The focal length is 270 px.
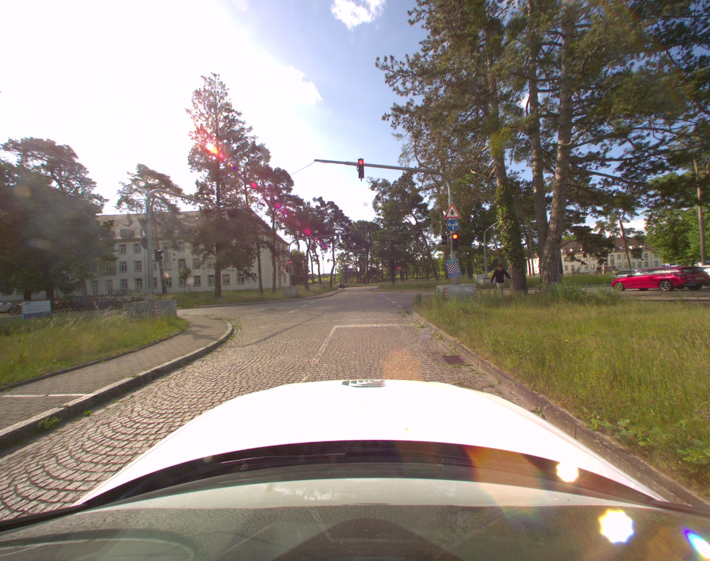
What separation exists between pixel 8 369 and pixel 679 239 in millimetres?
121376

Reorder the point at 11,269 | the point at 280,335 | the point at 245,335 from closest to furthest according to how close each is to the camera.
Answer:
1. the point at 280,335
2. the point at 245,335
3. the point at 11,269

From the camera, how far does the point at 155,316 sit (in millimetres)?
11237

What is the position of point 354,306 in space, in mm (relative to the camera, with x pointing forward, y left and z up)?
(16275, 329, -1645)

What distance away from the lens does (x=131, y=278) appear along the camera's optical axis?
53.2 metres

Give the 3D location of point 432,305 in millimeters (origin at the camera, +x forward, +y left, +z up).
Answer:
(10348, -2811, -1016)

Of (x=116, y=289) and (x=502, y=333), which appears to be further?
(x=116, y=289)

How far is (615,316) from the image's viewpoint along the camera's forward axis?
6.25 meters

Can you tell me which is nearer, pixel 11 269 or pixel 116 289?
pixel 11 269

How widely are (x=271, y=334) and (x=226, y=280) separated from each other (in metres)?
50.8

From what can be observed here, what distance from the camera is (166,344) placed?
24.4 ft

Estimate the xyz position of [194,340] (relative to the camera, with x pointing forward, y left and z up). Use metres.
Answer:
(7.81, 4.86, -1.79)

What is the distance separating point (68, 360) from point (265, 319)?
301 inches

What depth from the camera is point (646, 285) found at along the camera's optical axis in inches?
653

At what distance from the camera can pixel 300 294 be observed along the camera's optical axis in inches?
1333

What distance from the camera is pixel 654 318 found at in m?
5.79

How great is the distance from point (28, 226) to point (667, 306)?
41.5m

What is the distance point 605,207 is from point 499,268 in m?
6.79

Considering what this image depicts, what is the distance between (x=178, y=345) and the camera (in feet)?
23.8

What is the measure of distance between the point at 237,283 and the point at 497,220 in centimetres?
5068

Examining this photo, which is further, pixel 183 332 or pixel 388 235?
pixel 388 235

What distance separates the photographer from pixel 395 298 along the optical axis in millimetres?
21809

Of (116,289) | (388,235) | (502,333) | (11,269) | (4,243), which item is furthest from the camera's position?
(116,289)
